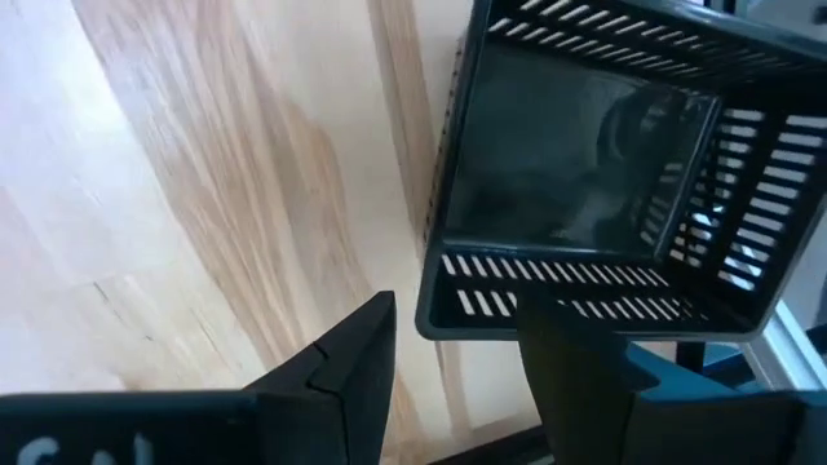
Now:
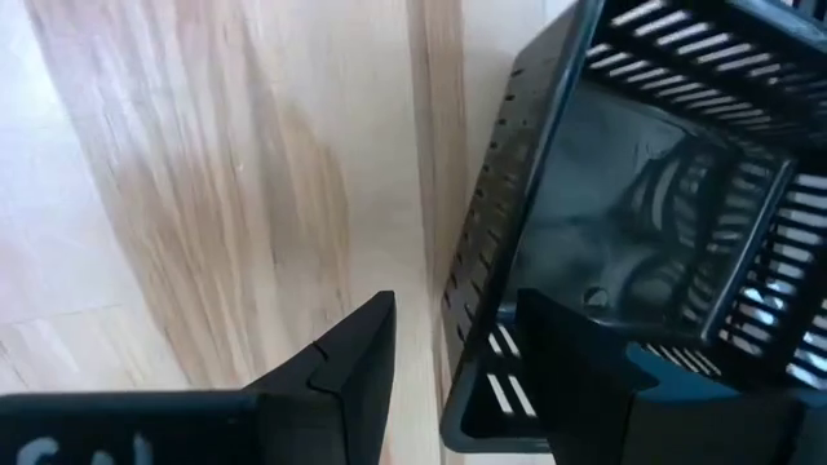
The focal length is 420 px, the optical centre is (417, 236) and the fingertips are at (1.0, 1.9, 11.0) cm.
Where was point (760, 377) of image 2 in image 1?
[699, 284]
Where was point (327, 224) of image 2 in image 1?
[326, 188]
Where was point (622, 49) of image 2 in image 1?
[538, 25]
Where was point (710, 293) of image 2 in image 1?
[662, 220]
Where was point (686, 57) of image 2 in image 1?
[588, 27]
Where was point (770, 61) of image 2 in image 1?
[649, 25]
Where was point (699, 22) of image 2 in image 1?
[581, 5]
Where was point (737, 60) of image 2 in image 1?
[626, 26]
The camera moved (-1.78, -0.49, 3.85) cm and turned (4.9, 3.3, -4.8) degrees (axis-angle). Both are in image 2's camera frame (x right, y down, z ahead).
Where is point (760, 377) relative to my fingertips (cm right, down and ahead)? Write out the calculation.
In image 1: (699, 284)
Lens distortion: small
With the camera's turn undone = (699, 284) rotated by (-4.9, -3.3, 4.8) degrees = (663, 341)
Parallax in x = 663 - 760 = -97 px
Pixels from centre = 663 - 417 = 246 px
Depth = (focal length · move right - pixels from centre · move ahead) / parallax = (420 · (-1.78) - 246 · 3.85) / (-97) = (-747.6 - 947.1) / (-97) = -1694.7 / (-97) = 17.5 cm
Right of the camera ≈ 14.5 cm
Down from the camera ≈ 6.0 cm
Offset = (right, down, depth) - fingertips = (14.5, 6.0, 17.5) - (1.0, 1.9, 11.0) = (13.5, 4.1, 6.5) cm
Between the fingers? no
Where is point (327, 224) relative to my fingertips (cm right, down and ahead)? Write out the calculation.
In image 1: (326, 188)
Lens distortion: small
With the camera's turn undone = (326, 188) rotated by (-4.9, -3.3, 4.8) degrees = (304, 215)
Parallax in x = 304 - 327 = -23 px
Pixels from centre = 304 - 417 = -113 px
Depth = (focal length · move right - pixels from centre · move ahead) / parallax = (420 · (-1.78) - (-113) · 3.85) / (-23) = (-747.6 - (-435.05)) / (-23) = -312.55 / (-23) = 13.6 cm
Right of the camera = (x - centre x) · depth / focal length = (327 - 417) · 13.6 / 420 = -2.9 cm
Down from the camera = (y - centre y) · depth / focal length = (224 - 236) · 13.6 / 420 = -0.4 cm
Offset = (right, down, depth) - fingertips = (-2.9, -0.4, 13.6) - (1.0, 1.9, 11.0) = (-3.9, -2.3, 2.6) cm
Between the fingers? no
